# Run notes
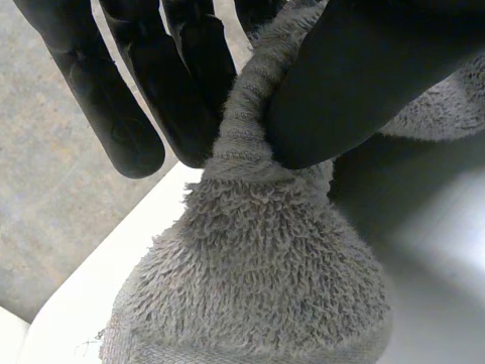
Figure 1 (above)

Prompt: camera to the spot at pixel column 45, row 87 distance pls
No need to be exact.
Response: about 61cm

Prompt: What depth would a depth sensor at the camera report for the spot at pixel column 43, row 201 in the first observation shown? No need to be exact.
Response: about 64cm

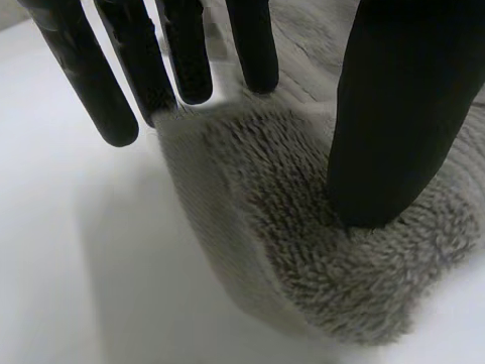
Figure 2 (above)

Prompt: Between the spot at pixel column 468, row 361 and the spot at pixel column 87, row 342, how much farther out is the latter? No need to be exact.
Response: about 4cm

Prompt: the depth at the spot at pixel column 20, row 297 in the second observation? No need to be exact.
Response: about 17cm

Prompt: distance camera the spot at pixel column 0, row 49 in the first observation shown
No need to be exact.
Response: about 58cm

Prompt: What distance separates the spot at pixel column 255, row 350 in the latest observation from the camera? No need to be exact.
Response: about 13cm

